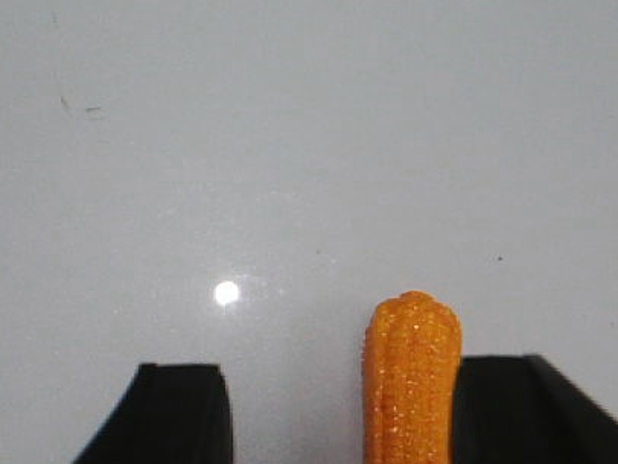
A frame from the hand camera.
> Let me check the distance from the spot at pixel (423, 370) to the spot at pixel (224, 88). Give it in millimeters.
252 mm.
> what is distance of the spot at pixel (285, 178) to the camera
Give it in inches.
17.6 in.
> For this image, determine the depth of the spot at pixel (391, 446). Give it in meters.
0.310 m.
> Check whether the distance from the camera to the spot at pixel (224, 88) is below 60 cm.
Yep.
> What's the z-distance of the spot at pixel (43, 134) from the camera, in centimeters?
48.2 cm.
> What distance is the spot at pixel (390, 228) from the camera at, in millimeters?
422 mm.
